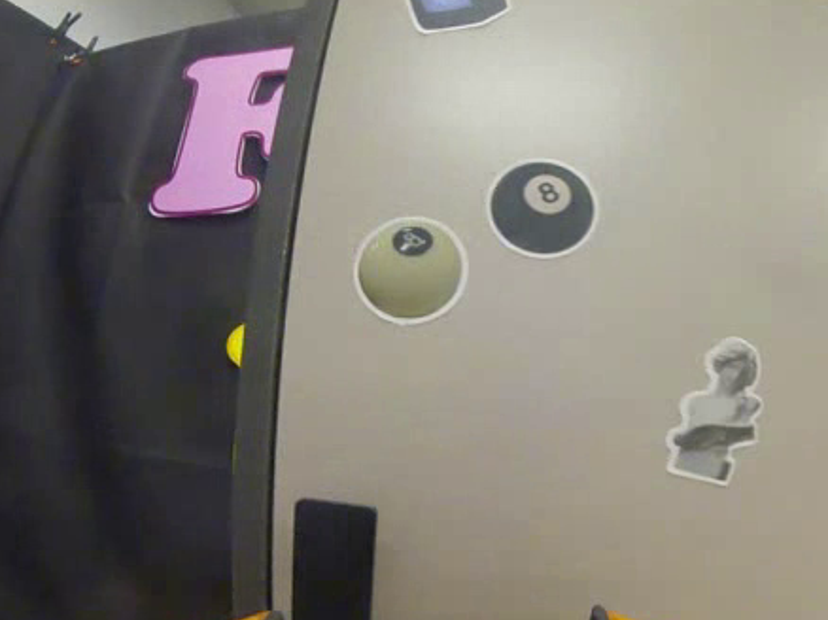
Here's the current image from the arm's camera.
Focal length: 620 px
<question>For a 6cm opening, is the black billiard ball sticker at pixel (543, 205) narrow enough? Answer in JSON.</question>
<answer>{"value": true}</answer>
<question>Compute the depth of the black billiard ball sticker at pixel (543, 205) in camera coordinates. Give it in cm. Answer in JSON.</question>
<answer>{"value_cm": 24.3}</answer>
